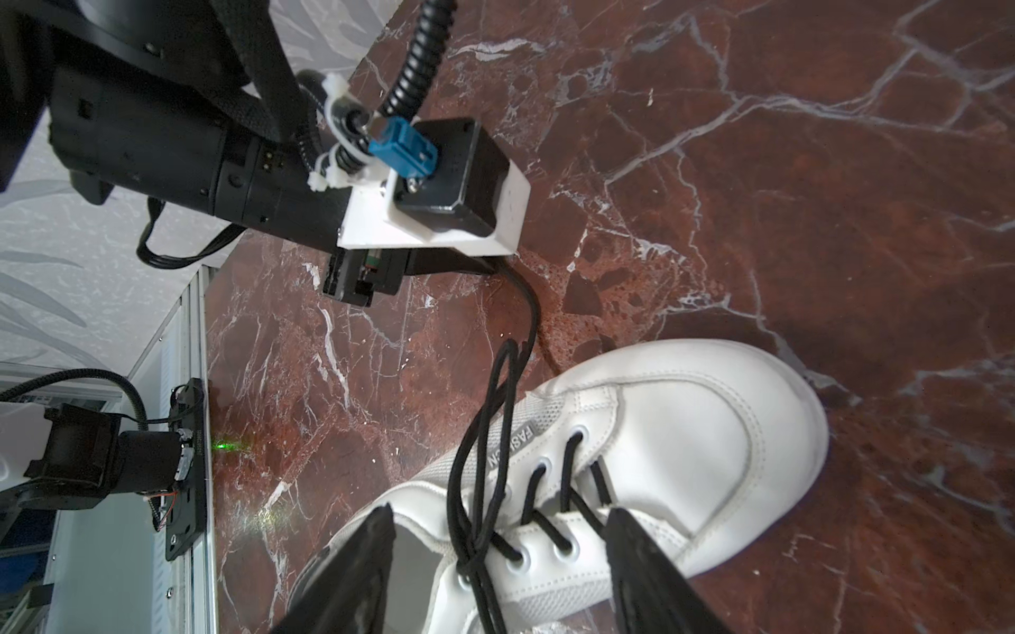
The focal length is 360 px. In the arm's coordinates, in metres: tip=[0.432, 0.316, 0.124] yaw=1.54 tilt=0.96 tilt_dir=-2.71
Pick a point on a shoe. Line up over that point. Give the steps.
Shoe: at (682, 430)
Going straight down, the gripper lands at: (566, 503)
Offset right in the image ≈ 0.043 m
Offset up in the image ≈ 0.023 m
Image right, in the arm's axes = (cos(yaw), sin(yaw)) = (cos(1.54), sin(1.54)) = (0.031, 1.000)
Image up, in the arm's axes = (-sin(yaw), cos(yaw)) = (-1.000, 0.031)
Move = offset right · image right + offset up · image up = 0.043 · (0.031, 1.000) + 0.023 · (-1.000, 0.031) = (-0.022, 0.044) m
Goal = tip + move = (0.432, 0.316) + (-0.022, 0.044) = (0.410, 0.360) m
Length of the move = √((-0.022)² + 0.044²) = 0.049 m
Already lined up (within 0.02 m)? 0.049 ≥ 0.02, so no
